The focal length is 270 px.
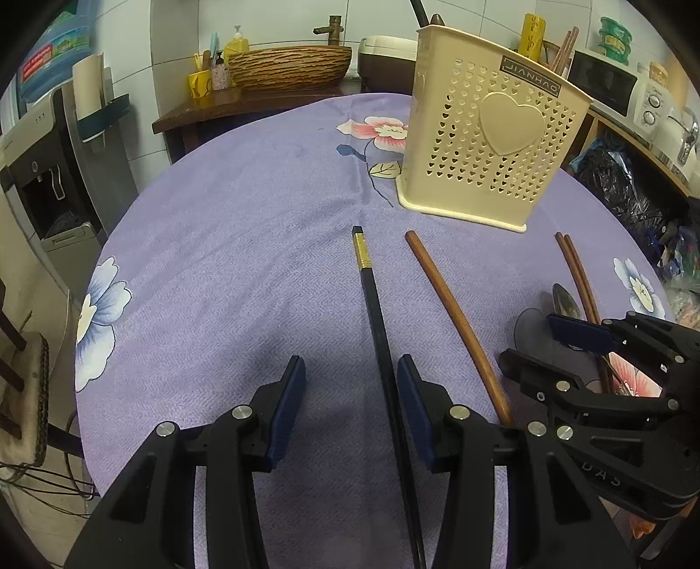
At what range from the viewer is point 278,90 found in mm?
561

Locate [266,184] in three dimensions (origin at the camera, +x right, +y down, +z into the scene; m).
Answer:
(-0.076, -0.099, 0.222)

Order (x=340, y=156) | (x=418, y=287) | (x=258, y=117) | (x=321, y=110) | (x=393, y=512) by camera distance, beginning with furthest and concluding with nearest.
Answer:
(x=258, y=117) → (x=321, y=110) → (x=340, y=156) → (x=418, y=287) → (x=393, y=512)

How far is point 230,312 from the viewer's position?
141 mm

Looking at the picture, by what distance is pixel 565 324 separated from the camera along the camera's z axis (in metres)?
0.131

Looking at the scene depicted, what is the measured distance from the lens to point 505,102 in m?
0.125

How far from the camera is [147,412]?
99 mm

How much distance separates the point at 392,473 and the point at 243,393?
7.8 cm

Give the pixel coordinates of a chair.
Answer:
(26, 394)

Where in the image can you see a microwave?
(608, 83)

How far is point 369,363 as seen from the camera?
0.131m

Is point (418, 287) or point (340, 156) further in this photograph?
point (340, 156)

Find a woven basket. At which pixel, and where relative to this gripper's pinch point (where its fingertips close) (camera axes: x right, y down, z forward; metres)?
[289, 66], offset (-0.156, -0.618, 0.360)

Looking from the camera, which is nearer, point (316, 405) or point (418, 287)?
point (316, 405)

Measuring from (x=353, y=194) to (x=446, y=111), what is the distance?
0.105m

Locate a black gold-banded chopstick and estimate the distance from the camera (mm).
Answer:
(372,289), 156 mm

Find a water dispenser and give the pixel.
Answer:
[53,175]

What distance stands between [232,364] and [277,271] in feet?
0.210

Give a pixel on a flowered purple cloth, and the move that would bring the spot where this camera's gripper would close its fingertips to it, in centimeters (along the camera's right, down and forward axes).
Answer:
[228,245], offset (-8.5, -6.8, 4.2)

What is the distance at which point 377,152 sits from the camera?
0.928 feet

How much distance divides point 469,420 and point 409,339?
7.1 cm

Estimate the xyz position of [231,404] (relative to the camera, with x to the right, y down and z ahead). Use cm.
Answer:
(-5.6, 5.2, 11.1)

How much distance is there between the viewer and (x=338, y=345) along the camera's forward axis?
135 millimetres
